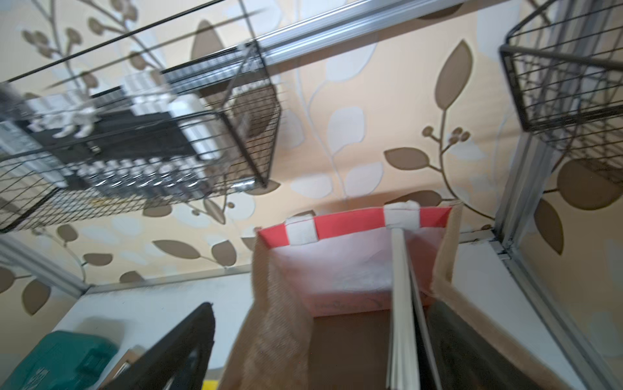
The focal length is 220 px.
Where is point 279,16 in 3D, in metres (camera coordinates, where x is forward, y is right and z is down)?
(0.277, -0.047, -0.207)

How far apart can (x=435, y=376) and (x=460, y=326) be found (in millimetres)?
31

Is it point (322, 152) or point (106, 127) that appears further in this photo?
point (322, 152)

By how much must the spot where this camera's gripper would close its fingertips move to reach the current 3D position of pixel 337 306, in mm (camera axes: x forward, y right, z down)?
(301, 38, 146)

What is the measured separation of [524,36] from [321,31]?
0.259 meters

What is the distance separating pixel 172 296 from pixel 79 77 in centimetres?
49.7

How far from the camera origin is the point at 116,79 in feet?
1.076

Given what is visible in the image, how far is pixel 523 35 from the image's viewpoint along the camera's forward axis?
0.276 m

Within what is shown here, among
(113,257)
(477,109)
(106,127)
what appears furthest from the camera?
(113,257)

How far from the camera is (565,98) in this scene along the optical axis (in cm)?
27.9

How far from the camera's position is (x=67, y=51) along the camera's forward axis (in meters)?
0.309

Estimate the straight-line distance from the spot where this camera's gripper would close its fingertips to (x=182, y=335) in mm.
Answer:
51

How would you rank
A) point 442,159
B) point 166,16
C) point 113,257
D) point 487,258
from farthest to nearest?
point 113,257 → point 487,258 → point 442,159 → point 166,16

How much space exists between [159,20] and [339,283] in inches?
16.86

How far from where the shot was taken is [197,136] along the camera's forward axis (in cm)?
18.2

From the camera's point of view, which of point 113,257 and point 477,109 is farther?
point 113,257

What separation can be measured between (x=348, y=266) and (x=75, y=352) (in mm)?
640

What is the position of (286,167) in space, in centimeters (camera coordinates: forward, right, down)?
(40.6, -5.6, -4.2)

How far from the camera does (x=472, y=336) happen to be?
73 mm

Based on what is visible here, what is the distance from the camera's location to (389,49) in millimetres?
293

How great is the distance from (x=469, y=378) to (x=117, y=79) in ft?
1.590

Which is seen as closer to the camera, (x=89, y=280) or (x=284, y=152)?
(x=284, y=152)

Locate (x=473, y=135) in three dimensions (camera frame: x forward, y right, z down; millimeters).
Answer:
(358, 258, -85)

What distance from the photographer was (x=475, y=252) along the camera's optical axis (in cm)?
43.9

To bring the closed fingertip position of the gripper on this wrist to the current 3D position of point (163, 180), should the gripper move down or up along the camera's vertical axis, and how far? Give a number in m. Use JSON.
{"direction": "up", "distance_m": 0.061}

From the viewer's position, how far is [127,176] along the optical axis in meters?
0.235

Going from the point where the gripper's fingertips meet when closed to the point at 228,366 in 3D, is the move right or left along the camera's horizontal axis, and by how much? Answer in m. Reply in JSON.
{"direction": "left", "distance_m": 0.085}
